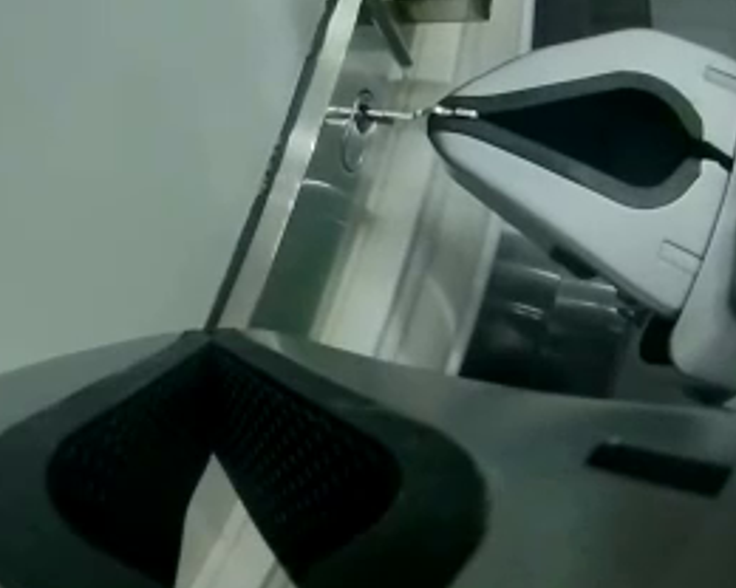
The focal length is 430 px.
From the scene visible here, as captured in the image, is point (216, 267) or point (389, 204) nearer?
point (216, 267)

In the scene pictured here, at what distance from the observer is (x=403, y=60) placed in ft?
0.660

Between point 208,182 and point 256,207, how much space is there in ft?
0.089

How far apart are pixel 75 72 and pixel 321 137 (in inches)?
3.94

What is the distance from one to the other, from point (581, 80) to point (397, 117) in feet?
0.326

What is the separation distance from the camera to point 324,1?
0.496ft

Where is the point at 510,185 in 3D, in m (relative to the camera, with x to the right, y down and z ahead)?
(0.050, -0.034, 0.149)

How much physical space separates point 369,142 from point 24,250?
0.154 m

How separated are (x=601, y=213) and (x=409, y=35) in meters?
0.126

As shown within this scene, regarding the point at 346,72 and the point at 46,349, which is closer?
the point at 46,349

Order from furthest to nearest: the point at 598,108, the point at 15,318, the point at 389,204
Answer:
1. the point at 389,204
2. the point at 598,108
3. the point at 15,318

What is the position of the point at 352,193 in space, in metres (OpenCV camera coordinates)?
(-0.006, -0.044, 0.195)

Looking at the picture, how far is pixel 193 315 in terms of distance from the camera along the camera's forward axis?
0.474 feet

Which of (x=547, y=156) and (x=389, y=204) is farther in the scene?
(x=389, y=204)

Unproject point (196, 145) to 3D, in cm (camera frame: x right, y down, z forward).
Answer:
(-5.1, -4.3, 11.8)

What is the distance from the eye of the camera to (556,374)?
57.5 centimetres

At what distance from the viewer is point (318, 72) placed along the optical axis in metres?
0.155

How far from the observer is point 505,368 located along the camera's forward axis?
537 millimetres

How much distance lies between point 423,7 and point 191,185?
137 mm

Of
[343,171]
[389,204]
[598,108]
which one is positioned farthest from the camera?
[389,204]

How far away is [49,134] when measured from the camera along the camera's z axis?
0.075 metres

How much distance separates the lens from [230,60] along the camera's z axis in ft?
0.385

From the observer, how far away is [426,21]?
7.09 inches
